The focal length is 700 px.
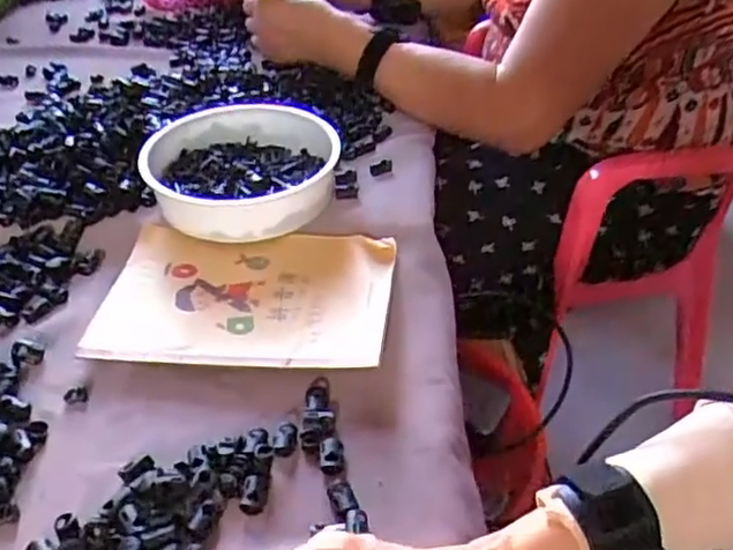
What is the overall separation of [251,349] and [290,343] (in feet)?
0.087

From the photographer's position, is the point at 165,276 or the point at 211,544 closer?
the point at 211,544

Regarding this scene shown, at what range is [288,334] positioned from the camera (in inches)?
19.11

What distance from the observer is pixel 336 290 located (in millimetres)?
521

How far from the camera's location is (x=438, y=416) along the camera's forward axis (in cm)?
44.7

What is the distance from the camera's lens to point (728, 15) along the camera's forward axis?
67.6 cm

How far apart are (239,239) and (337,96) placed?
242 millimetres

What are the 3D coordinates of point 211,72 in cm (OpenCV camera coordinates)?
(-17.4, -22.8, 79.1)

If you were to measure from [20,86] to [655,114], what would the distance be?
27.58 inches

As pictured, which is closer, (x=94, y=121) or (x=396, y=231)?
(x=396, y=231)

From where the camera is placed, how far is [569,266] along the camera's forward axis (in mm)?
815

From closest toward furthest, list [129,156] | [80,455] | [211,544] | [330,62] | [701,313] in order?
[211,544], [80,455], [129,156], [330,62], [701,313]

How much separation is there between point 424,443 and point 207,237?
0.248 meters

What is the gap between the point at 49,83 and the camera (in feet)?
2.570

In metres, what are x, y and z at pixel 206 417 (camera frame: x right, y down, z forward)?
(-0.104, 0.092, 0.453)

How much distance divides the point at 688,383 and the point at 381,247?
754mm

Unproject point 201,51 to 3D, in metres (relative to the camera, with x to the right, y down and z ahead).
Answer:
(-0.200, -0.270, 0.850)

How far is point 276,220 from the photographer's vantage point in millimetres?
554

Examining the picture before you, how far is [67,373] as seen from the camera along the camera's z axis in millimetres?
474

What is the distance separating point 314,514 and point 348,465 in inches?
1.41

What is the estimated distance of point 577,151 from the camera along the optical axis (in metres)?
0.792

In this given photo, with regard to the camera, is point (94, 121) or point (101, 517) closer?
point (101, 517)

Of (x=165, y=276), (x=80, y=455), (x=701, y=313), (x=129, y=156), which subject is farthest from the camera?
(x=701, y=313)
